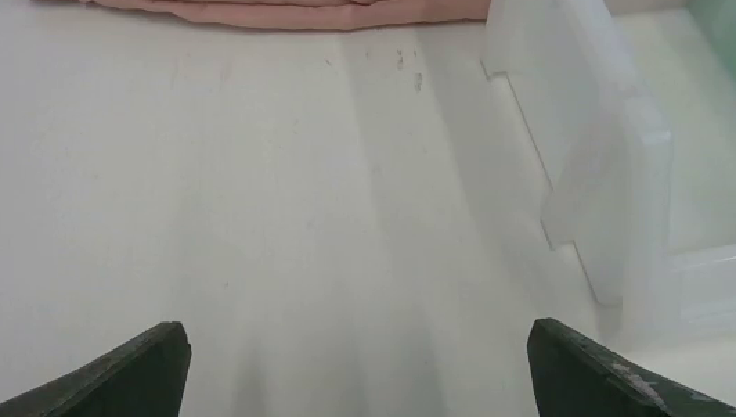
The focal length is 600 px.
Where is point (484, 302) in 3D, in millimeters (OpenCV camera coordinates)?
(42, 34, 214)

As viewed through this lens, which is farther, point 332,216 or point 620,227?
point 332,216

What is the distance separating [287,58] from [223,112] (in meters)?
0.042

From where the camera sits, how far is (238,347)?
0.205 m

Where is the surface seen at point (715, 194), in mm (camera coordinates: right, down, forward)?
(138, -5, 238)

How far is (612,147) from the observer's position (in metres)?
0.169

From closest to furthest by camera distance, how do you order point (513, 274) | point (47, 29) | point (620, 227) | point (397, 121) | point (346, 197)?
point (620, 227) < point (513, 274) < point (346, 197) < point (397, 121) < point (47, 29)

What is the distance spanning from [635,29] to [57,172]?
269mm

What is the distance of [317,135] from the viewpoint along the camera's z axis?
0.258 m

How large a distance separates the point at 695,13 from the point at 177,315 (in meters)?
0.273

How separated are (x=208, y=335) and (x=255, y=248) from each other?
0.124 ft

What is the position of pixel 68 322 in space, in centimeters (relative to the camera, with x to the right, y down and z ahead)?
(-10.8, 4.1, 21.1)

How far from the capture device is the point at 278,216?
235mm

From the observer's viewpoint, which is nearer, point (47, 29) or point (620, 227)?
point (620, 227)

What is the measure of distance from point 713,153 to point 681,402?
0.193 m

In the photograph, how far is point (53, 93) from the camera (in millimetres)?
273

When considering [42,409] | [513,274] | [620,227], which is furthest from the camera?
[513,274]

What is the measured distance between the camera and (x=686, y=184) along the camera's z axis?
0.241 metres

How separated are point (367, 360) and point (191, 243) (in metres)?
0.083

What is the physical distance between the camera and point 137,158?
9.92 inches

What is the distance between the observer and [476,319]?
0.210 m

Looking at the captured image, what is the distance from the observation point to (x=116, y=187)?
0.799ft

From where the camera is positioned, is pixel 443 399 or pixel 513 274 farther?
pixel 513 274
